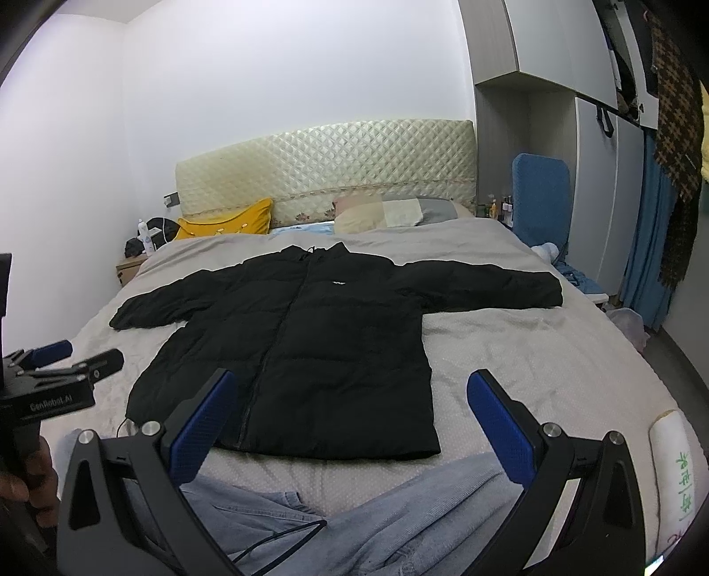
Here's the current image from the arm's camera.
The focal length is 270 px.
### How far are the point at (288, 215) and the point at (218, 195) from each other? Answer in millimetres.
454

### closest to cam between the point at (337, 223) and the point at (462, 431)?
point at (462, 431)

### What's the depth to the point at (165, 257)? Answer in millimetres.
1115

